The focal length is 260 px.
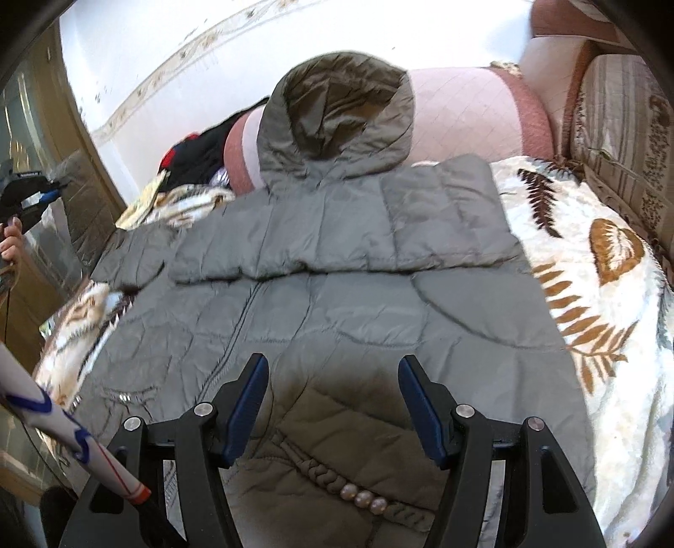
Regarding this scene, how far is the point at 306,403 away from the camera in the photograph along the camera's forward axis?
0.525 ft

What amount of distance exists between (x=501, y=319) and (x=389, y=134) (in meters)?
0.349

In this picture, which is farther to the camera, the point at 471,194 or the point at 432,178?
the point at 432,178

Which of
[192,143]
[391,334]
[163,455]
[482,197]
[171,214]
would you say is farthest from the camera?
[192,143]

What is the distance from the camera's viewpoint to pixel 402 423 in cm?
13.6

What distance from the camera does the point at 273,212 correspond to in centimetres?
32.0

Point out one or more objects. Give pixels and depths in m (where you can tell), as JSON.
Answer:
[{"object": "raised sleeve", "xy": [84, 211]}, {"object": "leaf-print blanket", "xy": [598, 304]}, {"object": "striped cushion", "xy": [624, 139]}, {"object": "grey quilted hooded jacket", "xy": [337, 295], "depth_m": 0.220}, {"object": "pink bolster", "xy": [472, 114], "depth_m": 0.372}]

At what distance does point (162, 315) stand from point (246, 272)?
0.417 ft

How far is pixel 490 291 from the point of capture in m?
0.173

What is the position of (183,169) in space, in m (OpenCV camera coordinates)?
(-0.499, -0.406, 0.695)

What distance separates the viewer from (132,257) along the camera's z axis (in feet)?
1.259

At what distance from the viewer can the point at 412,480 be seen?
4.17 inches

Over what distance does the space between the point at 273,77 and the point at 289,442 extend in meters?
0.923

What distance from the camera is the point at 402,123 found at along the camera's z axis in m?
0.350

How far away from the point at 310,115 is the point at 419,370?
0.464 metres

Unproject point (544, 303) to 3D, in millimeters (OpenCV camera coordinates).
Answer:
(161, 10, 149)

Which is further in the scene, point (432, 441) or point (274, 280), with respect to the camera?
point (274, 280)

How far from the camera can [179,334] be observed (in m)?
0.239
